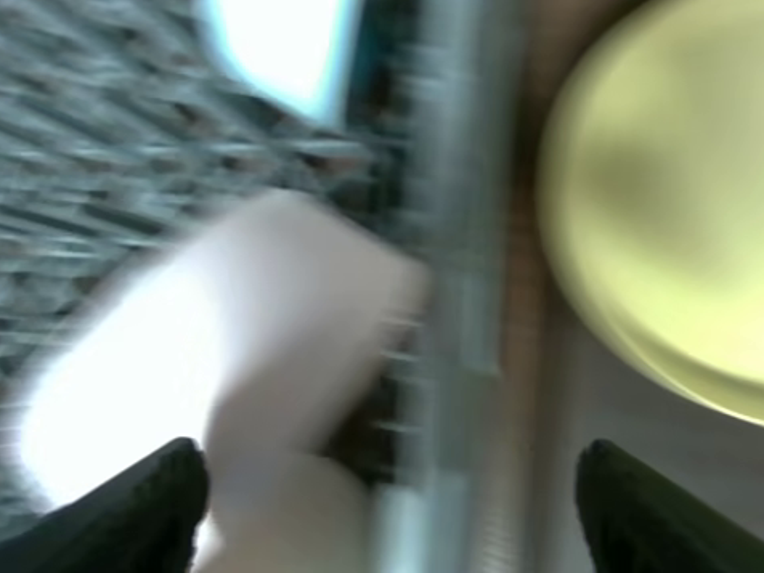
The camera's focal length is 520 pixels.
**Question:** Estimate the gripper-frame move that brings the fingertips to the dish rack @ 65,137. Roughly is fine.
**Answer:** 20 centimetres to the left, 1 centimetre up and 26 centimetres forward, gripper frame.

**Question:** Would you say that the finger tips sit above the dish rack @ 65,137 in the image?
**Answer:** No.

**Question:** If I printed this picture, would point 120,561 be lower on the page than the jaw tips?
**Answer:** Yes.

